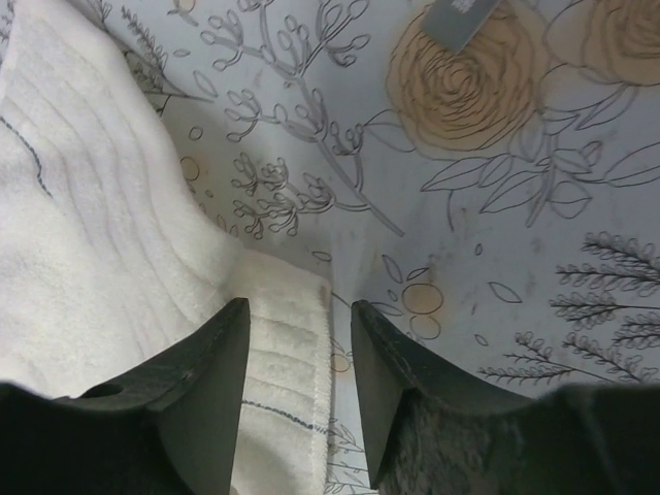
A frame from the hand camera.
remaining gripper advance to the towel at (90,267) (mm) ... 37
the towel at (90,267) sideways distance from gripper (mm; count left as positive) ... 92
